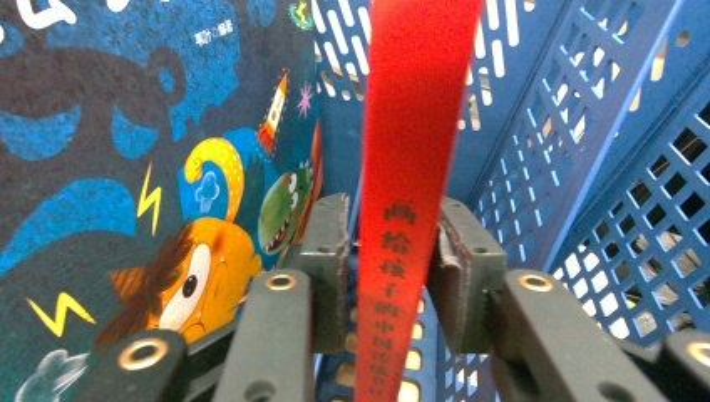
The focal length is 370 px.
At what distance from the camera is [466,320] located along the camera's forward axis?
7.5 centimetres

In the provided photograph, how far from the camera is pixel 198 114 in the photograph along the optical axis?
0.126m

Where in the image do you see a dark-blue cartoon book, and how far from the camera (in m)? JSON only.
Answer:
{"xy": [126, 168], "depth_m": 0.101}

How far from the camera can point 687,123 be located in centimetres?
19.9

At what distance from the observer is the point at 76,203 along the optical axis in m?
0.088

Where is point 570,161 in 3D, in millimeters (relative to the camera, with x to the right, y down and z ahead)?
(91, -17, 152)

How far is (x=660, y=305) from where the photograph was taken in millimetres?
188

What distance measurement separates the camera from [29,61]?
0.073 metres

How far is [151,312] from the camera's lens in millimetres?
121

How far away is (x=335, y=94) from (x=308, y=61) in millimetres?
47

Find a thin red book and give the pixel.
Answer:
[411, 168]

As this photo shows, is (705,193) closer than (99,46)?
No

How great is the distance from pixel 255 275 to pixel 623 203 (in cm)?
23.7

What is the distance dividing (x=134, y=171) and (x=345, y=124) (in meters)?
0.181

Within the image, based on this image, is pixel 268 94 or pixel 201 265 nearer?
pixel 201 265

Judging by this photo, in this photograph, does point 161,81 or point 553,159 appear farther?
point 553,159

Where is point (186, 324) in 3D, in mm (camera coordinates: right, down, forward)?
(-65, 48, 141)

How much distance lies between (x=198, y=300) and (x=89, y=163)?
7.4 cm

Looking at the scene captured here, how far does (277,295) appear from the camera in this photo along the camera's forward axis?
6.5 cm
